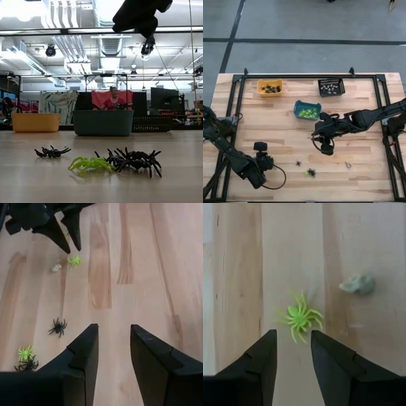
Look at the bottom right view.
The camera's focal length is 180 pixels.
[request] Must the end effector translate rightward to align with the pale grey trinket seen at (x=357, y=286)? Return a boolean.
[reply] True
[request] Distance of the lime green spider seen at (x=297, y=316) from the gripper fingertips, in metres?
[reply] It's 0.018 metres.
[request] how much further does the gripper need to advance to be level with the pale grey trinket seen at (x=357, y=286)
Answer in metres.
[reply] Roughly 0.008 metres.
